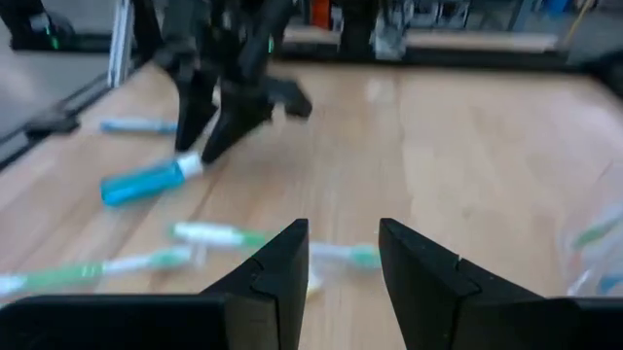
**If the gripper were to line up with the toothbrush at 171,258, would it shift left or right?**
For the toothbrush at 171,258, it's left.

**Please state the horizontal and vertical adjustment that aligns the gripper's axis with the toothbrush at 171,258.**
Move the gripper 0.116 meters to the left and 0.083 meters down.

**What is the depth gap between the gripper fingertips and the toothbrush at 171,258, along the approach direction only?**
About 0.100 meters, forward only.

